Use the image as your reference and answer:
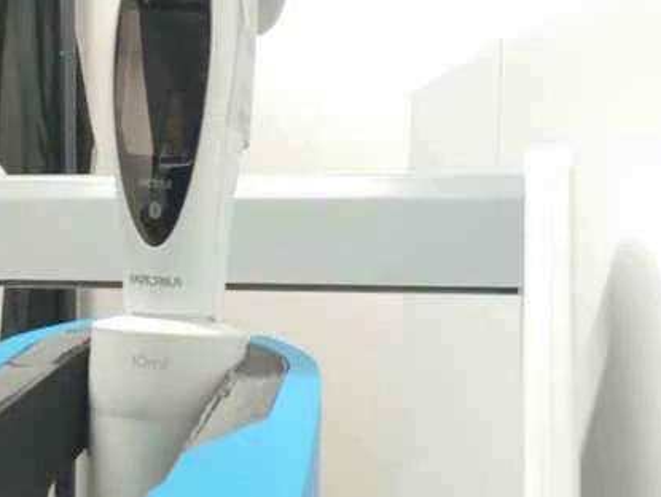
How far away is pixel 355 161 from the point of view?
3.710 feet

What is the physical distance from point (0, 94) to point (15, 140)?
6.9cm

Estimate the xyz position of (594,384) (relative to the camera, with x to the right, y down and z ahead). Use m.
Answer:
(0.125, 0.064, 0.318)

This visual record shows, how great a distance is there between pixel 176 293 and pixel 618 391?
243 millimetres

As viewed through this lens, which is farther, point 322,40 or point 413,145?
point 322,40

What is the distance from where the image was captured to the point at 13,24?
1.11 meters

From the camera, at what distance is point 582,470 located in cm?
32.4

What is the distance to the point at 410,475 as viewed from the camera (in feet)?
1.72

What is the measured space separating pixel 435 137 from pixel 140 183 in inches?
15.87

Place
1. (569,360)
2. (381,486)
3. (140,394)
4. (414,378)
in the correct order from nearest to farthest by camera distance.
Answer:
(140,394)
(569,360)
(414,378)
(381,486)

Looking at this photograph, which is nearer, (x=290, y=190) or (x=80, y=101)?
(x=290, y=190)

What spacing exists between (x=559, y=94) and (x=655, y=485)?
0.633 ft

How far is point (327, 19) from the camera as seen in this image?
1.14 meters

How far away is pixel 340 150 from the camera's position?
1.14 metres

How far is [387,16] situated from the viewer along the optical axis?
1109mm

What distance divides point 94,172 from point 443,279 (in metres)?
1.06

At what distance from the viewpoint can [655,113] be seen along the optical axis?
285 millimetres

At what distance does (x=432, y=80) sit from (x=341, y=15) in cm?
67.1

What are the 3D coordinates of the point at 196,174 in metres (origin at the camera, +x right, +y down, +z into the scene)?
(-0.022, -0.012, 0.119)

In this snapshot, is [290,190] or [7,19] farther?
[7,19]

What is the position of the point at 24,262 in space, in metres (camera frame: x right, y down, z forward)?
(-0.137, 0.007, 0.327)

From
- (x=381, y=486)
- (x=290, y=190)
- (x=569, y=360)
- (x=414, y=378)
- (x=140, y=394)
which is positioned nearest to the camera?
(x=140, y=394)

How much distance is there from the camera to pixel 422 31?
3.572 ft
